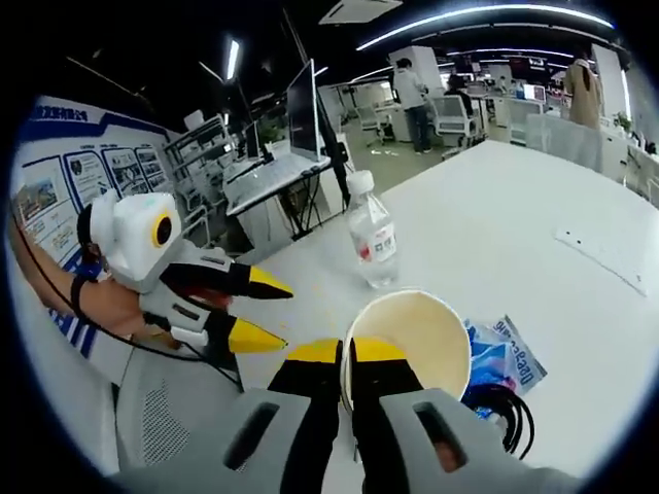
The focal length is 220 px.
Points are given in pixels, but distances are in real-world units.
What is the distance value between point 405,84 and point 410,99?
0.900 ft

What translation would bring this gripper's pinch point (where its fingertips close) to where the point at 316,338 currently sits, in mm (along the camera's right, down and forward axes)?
(-44, 84, 161)

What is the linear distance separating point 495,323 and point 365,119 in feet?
16.50

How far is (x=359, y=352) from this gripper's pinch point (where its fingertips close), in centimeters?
4.1

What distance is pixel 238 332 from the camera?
0.473ft

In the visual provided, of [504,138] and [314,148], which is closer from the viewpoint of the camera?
[314,148]

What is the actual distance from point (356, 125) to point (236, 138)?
2.83 meters

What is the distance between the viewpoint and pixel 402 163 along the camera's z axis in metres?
3.01

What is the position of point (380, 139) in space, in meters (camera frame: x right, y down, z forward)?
(0.894, -2.201, 4.296)

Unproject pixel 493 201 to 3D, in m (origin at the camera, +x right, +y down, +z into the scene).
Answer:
(0.366, -0.094, 0.415)

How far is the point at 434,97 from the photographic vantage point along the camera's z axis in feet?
7.37

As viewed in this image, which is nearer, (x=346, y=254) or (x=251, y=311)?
(x=251, y=311)

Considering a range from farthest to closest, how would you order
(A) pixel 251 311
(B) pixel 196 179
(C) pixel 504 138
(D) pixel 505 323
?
(B) pixel 196 179, (C) pixel 504 138, (A) pixel 251 311, (D) pixel 505 323

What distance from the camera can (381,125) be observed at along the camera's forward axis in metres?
4.10

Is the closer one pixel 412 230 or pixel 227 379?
pixel 227 379

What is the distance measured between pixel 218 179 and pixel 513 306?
4970 mm

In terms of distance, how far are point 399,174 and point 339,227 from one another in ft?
8.13

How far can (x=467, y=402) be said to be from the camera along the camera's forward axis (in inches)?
5.37

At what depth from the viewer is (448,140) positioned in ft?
8.97

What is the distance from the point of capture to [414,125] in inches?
128.95

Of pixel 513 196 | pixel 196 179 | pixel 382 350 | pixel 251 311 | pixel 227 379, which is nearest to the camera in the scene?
pixel 382 350

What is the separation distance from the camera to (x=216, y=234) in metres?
1.79

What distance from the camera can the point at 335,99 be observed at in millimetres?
4745

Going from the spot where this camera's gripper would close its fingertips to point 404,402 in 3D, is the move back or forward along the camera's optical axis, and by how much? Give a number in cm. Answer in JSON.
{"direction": "back", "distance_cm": 7.8}

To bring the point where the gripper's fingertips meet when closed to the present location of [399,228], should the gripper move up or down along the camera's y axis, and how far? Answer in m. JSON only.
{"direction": "up", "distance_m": 0.080}

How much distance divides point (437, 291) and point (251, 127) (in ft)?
4.63

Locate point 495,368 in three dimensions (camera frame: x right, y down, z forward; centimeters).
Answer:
(15.8, 13.0, 14.8)
